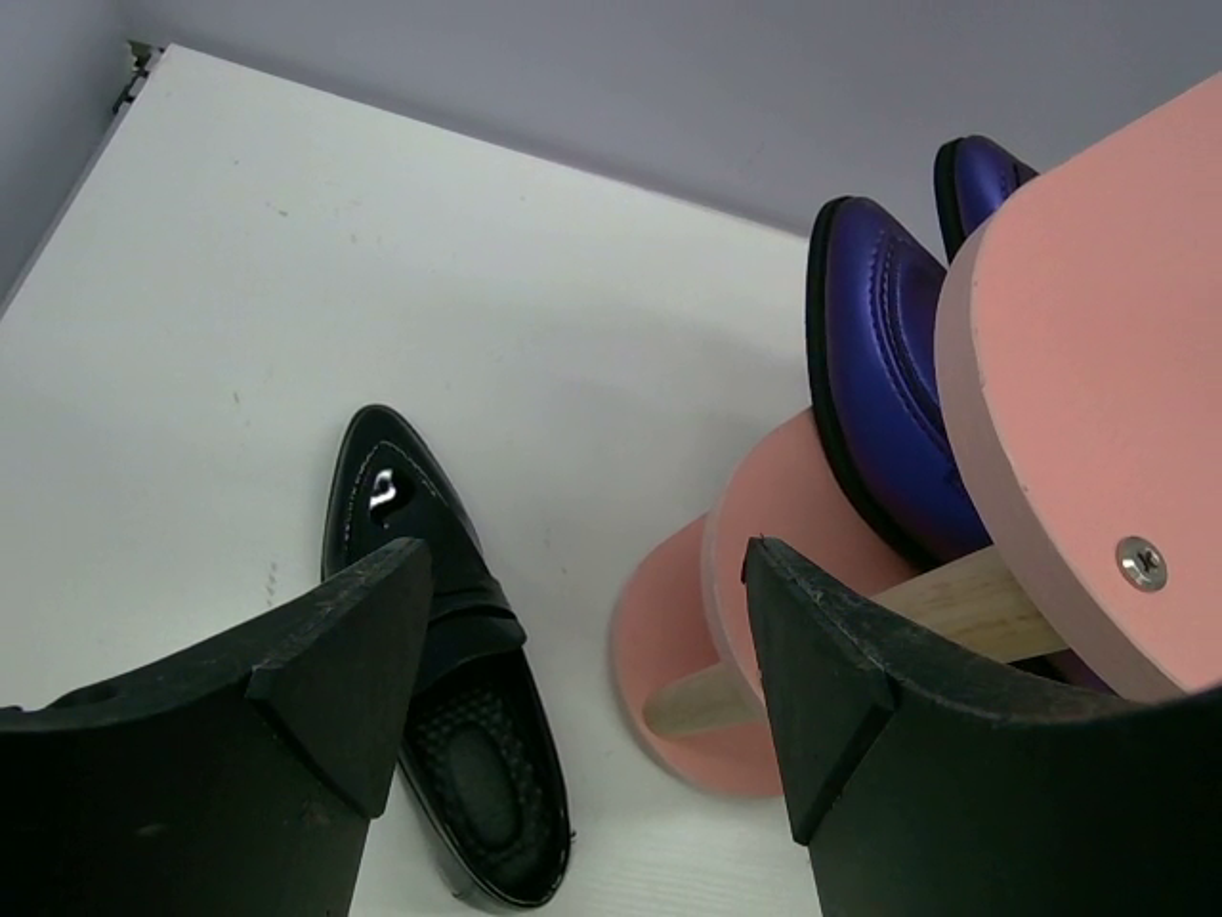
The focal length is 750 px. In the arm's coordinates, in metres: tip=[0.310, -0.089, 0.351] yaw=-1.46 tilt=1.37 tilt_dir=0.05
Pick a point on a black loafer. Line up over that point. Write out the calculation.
Black loafer: pixel (478, 753)
Where the gripper would land: (456, 740)
Offset right in the picture: about 0.012 m
Offset up in the picture: about -0.006 m
Picture right, in the arm's axes = (cos(yaw), sin(yaw)) = (cos(-1.46), sin(-1.46)) = (0.111, -0.994)
Picture up, in the arm's axes = (-sin(yaw), cos(yaw)) = (0.994, 0.111)
Move = offset right * picture right + offset up * picture up = 0.012 * (0.111, -0.994) + (-0.006) * (0.994, 0.111) = (-0.005, -0.013) m
Target = tip + move = (0.310, -0.089) + (-0.005, -0.013) = (0.305, -0.102) m
Length of the move = sqrt((-0.005)^2 + (-0.013)^2) = 0.014 m
Already lined up (within 0.02 m)? 0.014 < 0.02, so yes
